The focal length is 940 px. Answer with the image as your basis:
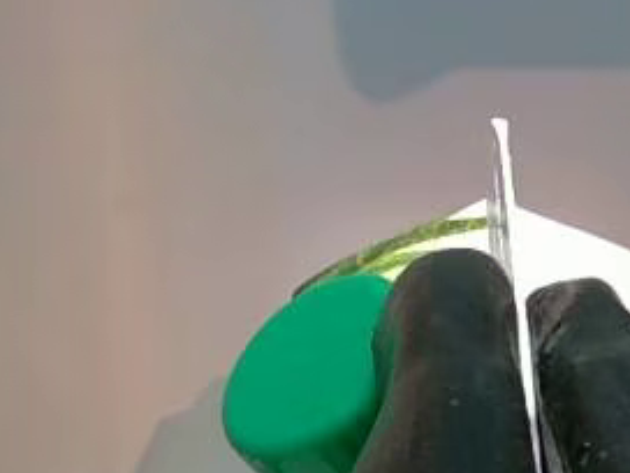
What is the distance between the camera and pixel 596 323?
0.081 meters

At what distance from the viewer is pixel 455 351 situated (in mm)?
75

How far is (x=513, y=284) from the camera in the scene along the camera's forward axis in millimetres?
103

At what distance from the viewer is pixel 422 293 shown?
0.295 feet

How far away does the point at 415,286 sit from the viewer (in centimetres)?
9.3

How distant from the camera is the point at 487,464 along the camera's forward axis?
6.3 centimetres

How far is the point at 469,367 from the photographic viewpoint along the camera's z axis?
72mm
